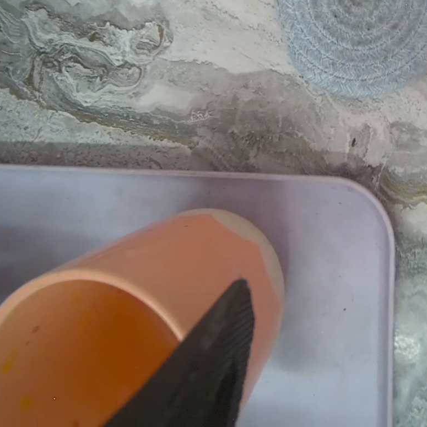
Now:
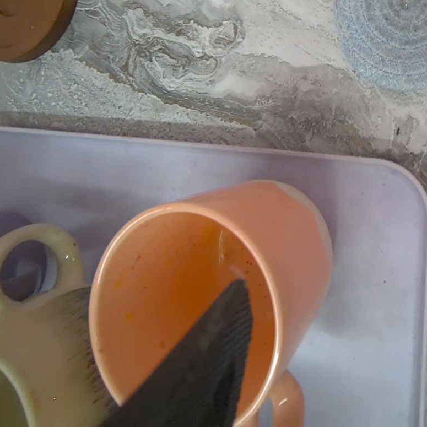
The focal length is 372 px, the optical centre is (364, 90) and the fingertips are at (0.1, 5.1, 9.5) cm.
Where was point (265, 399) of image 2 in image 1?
out of view
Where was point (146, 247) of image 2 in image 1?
[43, 318]
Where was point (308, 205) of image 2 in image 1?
[253, 235]
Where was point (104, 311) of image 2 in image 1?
out of view
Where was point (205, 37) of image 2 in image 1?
[125, 42]
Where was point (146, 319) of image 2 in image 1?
[52, 401]
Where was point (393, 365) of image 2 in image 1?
[356, 397]
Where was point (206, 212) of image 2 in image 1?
[110, 279]
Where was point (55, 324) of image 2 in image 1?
out of view
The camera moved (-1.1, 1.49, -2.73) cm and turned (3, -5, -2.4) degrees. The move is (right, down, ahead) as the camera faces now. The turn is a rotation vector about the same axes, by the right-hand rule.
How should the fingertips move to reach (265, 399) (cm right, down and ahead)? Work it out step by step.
Same point in image 1: out of view, so can't triangulate
Estimated depth ≈ 15.0 cm
Right of the camera ≈ -4.0 cm
Down from the camera ≈ 11.7 cm
Offset = (right, down, depth) - fingertips = (-4.0, 11.7, 15.0) - (0.1, 5.1, 9.5) = (-4.1, 6.6, 5.5) cm
Between the fingers? no
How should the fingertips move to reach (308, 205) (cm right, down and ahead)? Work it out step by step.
Same point in image 1: (253, 235)
Lens distortion: small
With the camera's turn undone = (253, 235) rotated by (-3, 5, 2.4) degrees = (279, 250)
Parallax in y = 250 - 205 = 45 px
Pixels from centre = 250 - 90 = 160 px
Depth = (focal length × move down - pixels from centre × move ahead) / parallax = (372 × 1.49 - 160 × (-2.73)) / 45 = (554.28 - (-436.8)) / 45 = 991.08 / 45 = 22.0 cm
Right of the camera ≈ -3.3 cm
Down from the camera ≈ 6.3 cm
Offset = (right, down, depth) - fingertips = (-3.3, 6.3, 22.0) - (0.1, 5.1, 9.5) = (-3.4, 1.2, 12.5) cm
Between the fingers? no
